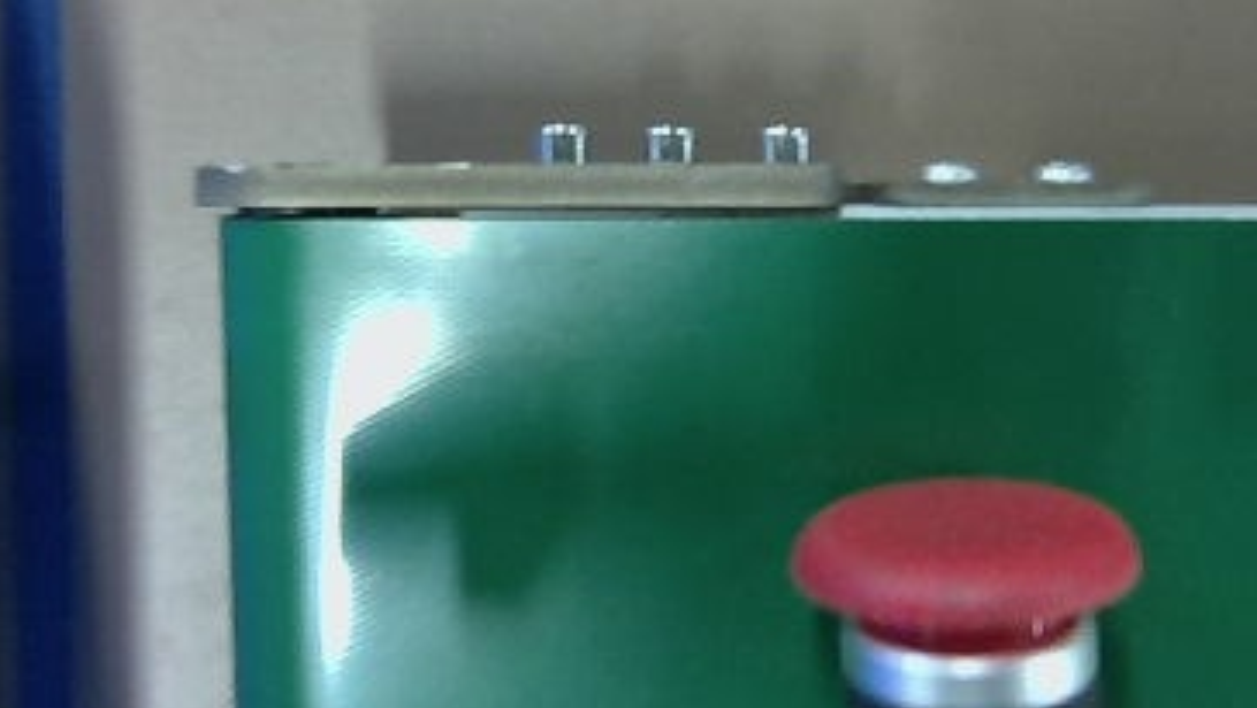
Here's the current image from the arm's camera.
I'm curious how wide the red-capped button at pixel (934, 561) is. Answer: 2 cm.
